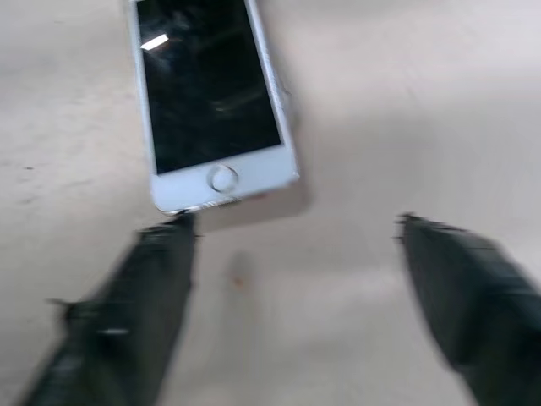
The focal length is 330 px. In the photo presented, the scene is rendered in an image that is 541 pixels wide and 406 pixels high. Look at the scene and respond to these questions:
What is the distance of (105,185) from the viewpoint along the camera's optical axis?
14.0 centimetres

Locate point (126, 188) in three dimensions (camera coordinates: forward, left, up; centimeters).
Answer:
(13.9, 5.9, 0.6)

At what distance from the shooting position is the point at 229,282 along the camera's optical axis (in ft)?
0.427

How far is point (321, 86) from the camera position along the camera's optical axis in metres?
0.147

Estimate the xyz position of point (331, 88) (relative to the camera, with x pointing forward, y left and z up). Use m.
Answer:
(0.148, -0.029, 0.050)

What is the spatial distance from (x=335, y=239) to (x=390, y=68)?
0.084m

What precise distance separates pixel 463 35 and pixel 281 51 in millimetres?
88

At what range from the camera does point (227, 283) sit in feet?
0.426

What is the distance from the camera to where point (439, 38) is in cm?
15.7

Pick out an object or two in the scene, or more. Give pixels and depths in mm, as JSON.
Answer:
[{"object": "phone", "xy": [207, 94], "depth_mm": 133}]

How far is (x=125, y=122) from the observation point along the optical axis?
14.4 centimetres

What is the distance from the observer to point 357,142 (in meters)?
0.144

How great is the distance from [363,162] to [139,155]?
0.311 ft

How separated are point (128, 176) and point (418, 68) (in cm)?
13.9

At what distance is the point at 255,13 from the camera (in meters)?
0.140
